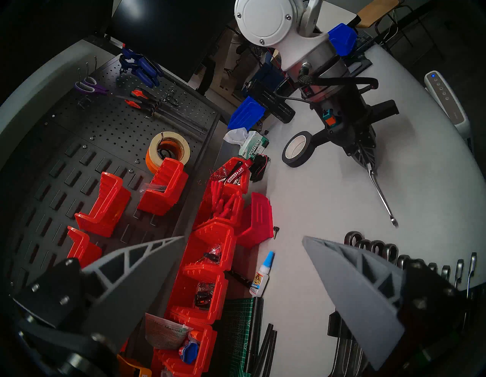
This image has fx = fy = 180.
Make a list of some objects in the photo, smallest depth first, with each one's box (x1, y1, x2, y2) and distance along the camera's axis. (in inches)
- red plastic bin: [67, 226, 102, 268], 11.1 in
- red plastic bin: [154, 313, 217, 377], 12.0 in
- red plastic bin: [75, 172, 131, 238], 13.2 in
- green cutting mat: [207, 298, 253, 377], 15.3 in
- white glue bottle: [249, 251, 274, 297], 15.9 in
- red plastic bin: [166, 264, 228, 324], 17.5 in
- red plastic bin: [235, 192, 273, 249], 18.0 in
- purple scissors: [74, 56, 109, 95], 18.2 in
- red plastic bin: [137, 158, 188, 216], 18.7 in
- black tape roll: [282, 131, 315, 167], 20.1 in
- red plastic bin: [212, 157, 251, 194], 20.3 in
- red plastic bin: [181, 221, 236, 271], 20.9 in
- black computer monitor: [107, 0, 235, 82], 21.1 in
- beige masking tape roll: [148, 131, 190, 168], 22.1 in
- red plastic bin: [193, 181, 244, 229], 22.2 in
- blue clamp: [119, 47, 164, 88], 24.0 in
- blue plastic bin: [227, 96, 265, 131], 29.1 in

